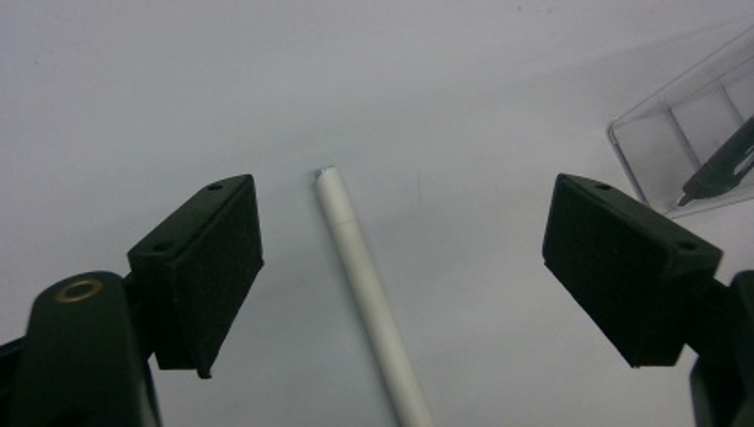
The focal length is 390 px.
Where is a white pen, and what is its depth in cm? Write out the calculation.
Pixel: (365, 294)
Endpoints: (356, 305), (384, 294)
Span in the image = √((384 - 356)² + (305 - 294)²) = 30 px
Physical span ≈ 1.3 cm
Distance from the camera = focal length · physical span / span in the image = 390 · 1.3 / 30 = 16.9 cm
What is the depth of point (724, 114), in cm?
15.4
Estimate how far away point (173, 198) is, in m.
0.180
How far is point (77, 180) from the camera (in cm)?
17.7
